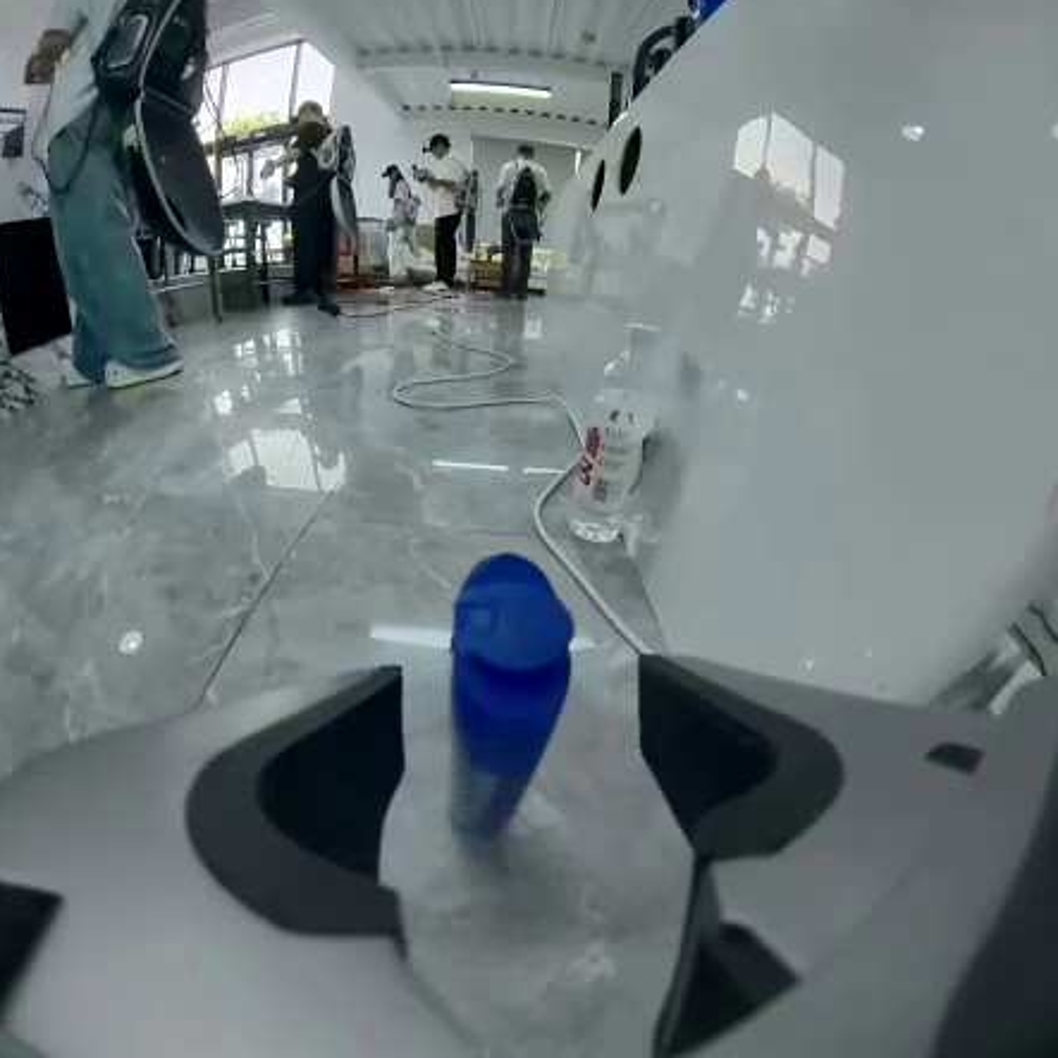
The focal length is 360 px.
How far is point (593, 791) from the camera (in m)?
0.19
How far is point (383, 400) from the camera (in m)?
0.70
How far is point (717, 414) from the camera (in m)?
0.25
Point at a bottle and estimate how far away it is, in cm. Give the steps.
Position in the image: (619, 419)
Opposite edges: (585, 424), (643, 441)
Size in the image = sqrt((643 - 585)^2 + (441 - 424)^2) = 60 px
Real size: about 5.8 cm
Distance = focal length * real size / size in the image = 360 * 5.8 / 60 = 34.8 cm
